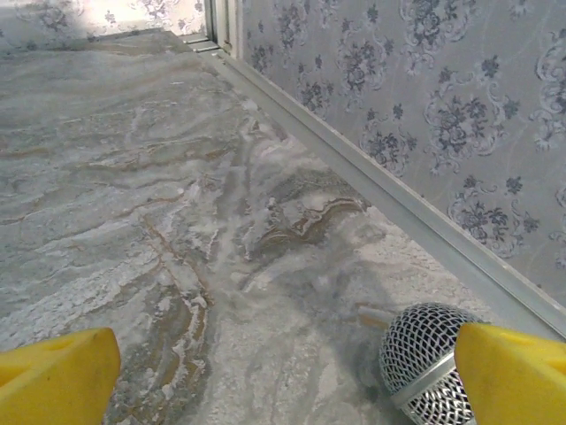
Please give distance of point (104, 221) from point (63, 344). Answer in centimeters. Answer: approx. 15.0 centimetres
Please give distance of point (35, 102) from point (32, 325). Answer in centimeters. Answer: approx. 22.2 centimetres
Please give distance of point (109, 392) from point (204, 371). Answer in centimeters. Answer: approx. 7.4 centimetres
